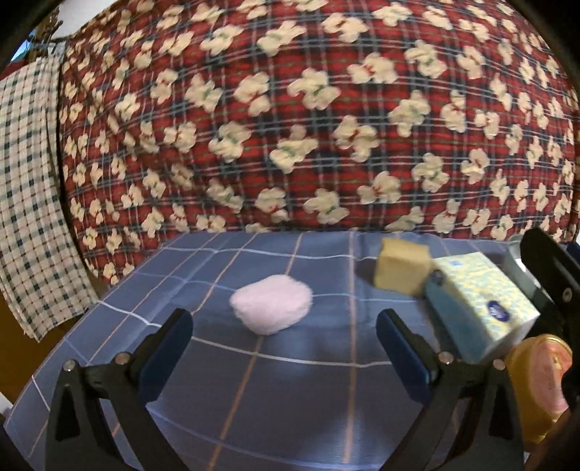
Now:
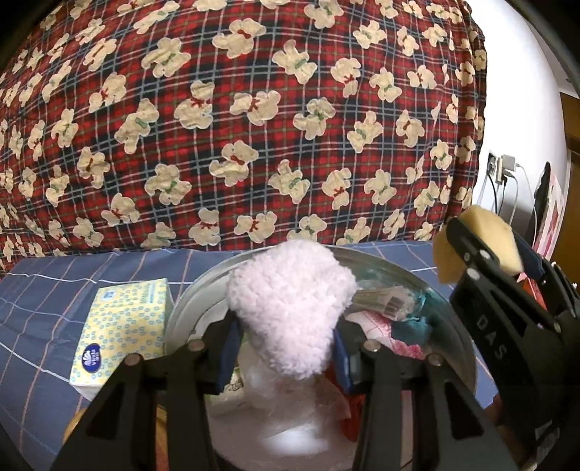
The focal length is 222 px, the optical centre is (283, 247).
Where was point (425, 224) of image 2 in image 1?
[558, 229]
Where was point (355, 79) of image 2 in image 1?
[529, 110]
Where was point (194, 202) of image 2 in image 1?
[447, 193]
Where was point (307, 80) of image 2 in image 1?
[509, 109]
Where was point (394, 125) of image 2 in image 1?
[546, 148]
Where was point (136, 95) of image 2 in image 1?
[408, 83]
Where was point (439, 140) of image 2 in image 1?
[566, 160]
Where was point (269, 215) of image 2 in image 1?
[486, 212]
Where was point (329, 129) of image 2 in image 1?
[519, 148]
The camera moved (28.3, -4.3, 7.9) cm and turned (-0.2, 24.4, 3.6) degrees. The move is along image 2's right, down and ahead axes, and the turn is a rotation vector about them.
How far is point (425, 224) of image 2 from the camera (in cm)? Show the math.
In image 1: (558, 229)
Lens distortion: too large to triangulate
Estimated depth ≈ 47.5 cm
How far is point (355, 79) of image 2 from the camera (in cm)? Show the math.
In image 1: (529, 110)
Lens distortion: too large to triangulate
Estimated depth ≈ 28.8 cm
